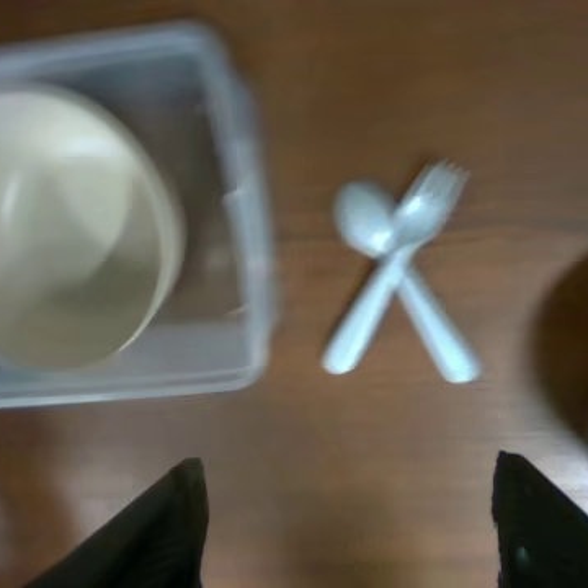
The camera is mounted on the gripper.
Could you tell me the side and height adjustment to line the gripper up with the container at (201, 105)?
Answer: Left: 3.6 in, then up: 1.5 in.
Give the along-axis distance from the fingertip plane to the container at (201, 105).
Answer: About 11.8 in.
